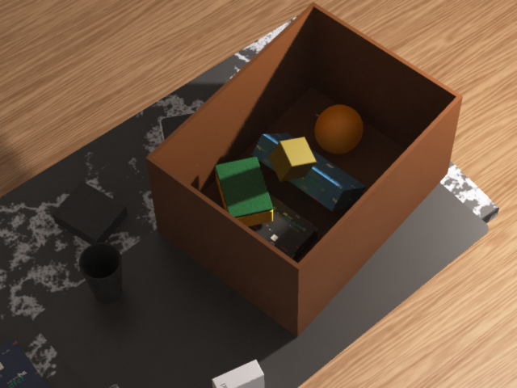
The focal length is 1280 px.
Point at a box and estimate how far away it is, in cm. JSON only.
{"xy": [90, 214], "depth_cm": 210.5}
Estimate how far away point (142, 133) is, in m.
2.23
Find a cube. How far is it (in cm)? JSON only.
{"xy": [292, 159], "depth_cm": 201.3}
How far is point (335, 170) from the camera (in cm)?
212.1
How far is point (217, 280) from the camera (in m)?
2.07
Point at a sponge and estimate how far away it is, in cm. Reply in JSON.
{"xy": [245, 191], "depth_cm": 205.4}
